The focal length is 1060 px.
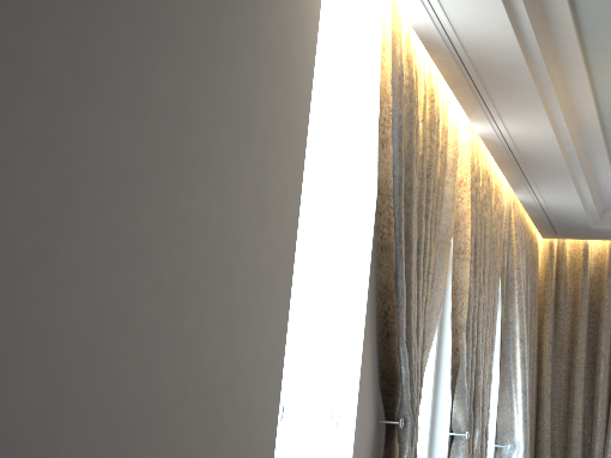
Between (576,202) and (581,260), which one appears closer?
(576,202)

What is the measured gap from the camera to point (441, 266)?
28.1 feet

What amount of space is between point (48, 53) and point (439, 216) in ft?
16.3

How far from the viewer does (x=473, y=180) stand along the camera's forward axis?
9.60 meters

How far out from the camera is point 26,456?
3665 mm

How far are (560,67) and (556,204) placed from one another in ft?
11.9

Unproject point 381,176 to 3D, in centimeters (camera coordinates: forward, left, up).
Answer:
(725, -52, 35)

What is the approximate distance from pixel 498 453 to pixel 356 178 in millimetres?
5601

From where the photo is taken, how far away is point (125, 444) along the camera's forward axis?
4.26 meters

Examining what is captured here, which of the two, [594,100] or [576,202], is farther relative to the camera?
[576,202]

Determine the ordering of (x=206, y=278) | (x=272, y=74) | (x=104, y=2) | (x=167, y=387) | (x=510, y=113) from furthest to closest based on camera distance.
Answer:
(x=510, y=113) > (x=272, y=74) > (x=206, y=278) > (x=167, y=387) > (x=104, y=2)

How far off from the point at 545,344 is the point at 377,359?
6011mm

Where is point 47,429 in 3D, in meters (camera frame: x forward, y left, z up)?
(3.77, 0.89, -0.70)

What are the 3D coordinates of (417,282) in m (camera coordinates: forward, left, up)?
(7.69, -0.81, -0.39)

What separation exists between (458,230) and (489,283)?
3.21ft

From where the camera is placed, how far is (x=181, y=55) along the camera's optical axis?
4642 mm

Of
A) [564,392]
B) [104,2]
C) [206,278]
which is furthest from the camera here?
[564,392]

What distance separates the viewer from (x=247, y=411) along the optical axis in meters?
5.35

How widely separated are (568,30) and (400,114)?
1356mm

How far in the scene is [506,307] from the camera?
38.2 feet

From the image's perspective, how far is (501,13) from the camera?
6812 millimetres

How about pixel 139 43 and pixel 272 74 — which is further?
pixel 272 74

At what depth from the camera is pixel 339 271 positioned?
7.27 metres
